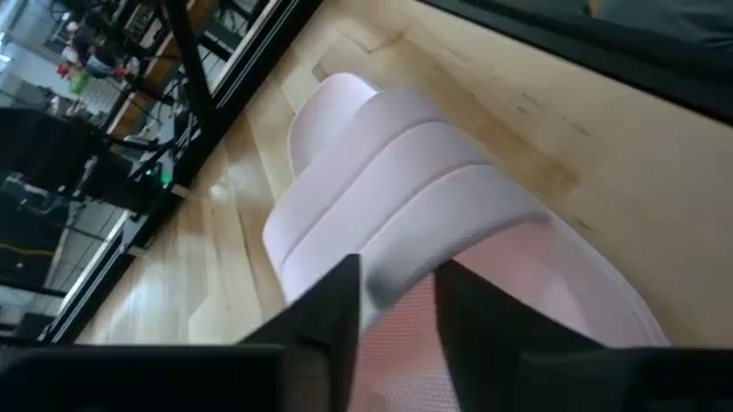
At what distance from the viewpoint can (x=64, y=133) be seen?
407 mm

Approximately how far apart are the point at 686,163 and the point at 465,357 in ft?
0.35

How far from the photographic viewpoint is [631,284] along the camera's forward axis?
0.389 feet

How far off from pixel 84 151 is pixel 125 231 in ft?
0.40

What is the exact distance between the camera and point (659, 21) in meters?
0.14

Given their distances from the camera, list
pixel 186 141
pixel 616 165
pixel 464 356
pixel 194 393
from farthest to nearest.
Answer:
pixel 186 141 > pixel 616 165 > pixel 464 356 > pixel 194 393

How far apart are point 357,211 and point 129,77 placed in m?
1.59

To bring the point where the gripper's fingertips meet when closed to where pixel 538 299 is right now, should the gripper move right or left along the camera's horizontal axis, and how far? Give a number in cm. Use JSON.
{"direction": "right", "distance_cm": 4.8}

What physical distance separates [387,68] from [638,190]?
0.611 feet

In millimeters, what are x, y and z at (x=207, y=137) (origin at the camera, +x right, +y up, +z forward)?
(-196, 87, 449)

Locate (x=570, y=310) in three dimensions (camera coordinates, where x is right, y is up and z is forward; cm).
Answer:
(6.6, -3.3, 12.0)

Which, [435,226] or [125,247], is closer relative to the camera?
[435,226]

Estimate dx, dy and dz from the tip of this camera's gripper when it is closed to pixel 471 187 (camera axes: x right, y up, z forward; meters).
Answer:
(0.021, 0.026, 0.003)

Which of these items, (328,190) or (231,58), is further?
(231,58)

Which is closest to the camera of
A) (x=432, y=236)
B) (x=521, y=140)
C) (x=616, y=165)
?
(x=432, y=236)

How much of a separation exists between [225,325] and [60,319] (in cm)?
49.6

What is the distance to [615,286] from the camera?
0.378 feet

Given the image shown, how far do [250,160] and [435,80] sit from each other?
21.8cm

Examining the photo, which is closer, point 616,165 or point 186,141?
point 616,165

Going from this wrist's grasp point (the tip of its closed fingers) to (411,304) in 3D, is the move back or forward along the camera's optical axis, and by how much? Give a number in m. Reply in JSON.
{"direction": "forward", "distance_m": 0.052}

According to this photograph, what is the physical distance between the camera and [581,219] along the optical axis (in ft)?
0.45

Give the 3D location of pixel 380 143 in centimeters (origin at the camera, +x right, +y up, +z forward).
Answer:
(0.5, 2.6, 14.6)

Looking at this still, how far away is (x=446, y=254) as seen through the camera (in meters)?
0.10

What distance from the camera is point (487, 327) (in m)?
0.07

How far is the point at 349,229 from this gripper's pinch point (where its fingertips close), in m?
0.03

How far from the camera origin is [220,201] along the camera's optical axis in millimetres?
380

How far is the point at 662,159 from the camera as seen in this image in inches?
5.00
